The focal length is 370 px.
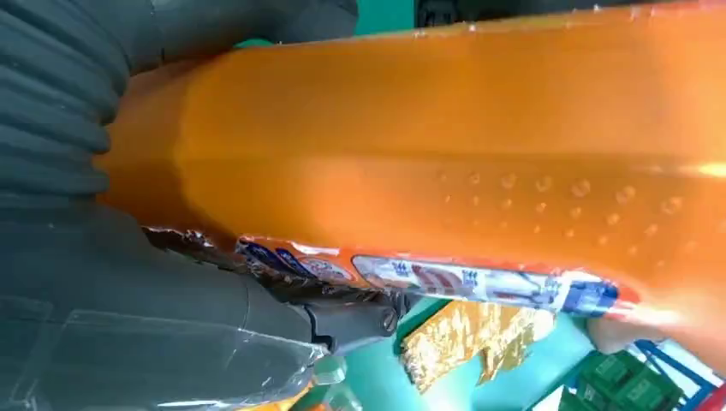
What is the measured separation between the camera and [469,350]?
0.464 meters

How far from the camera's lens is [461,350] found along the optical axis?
453 millimetres

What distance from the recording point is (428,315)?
404mm

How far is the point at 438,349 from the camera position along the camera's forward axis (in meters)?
0.427

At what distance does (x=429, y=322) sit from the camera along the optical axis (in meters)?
0.399
